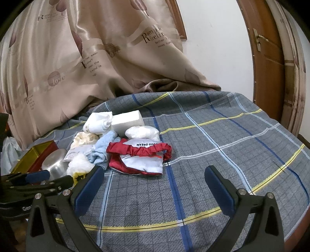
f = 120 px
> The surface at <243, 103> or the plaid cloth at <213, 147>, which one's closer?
plaid cloth at <213, 147>
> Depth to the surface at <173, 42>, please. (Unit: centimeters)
40.1
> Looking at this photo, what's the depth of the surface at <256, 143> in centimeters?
18.5
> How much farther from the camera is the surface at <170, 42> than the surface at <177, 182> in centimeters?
12.8
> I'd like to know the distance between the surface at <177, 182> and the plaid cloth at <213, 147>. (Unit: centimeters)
10.6
